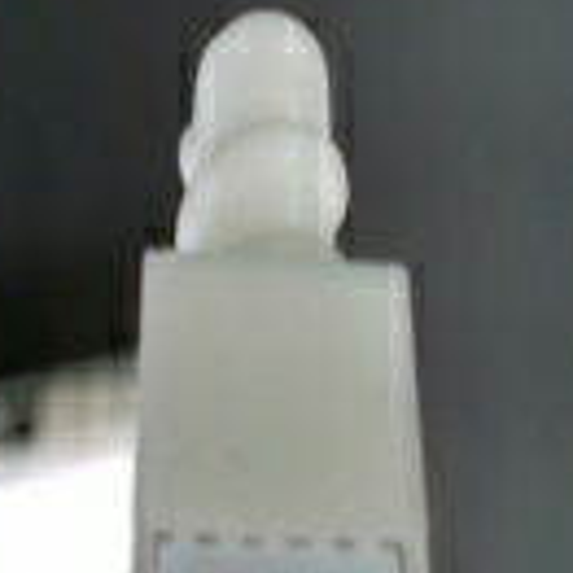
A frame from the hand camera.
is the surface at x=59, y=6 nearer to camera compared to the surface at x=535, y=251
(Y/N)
Y
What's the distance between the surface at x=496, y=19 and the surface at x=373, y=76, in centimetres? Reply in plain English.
Straight line: 3.6 centimetres.
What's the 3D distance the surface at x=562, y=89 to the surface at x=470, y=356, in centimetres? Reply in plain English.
Approximately 5.1 centimetres.
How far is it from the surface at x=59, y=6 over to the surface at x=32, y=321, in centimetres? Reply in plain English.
They're about 4.8 centimetres apart.
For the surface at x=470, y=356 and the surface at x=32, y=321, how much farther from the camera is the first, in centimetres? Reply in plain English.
The surface at x=470, y=356 sits 3.3 centimetres further back.
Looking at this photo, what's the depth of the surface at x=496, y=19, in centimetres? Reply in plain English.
It's about 19.9 centimetres away.
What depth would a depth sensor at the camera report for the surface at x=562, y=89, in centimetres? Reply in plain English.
I'd say 20.9 centimetres.
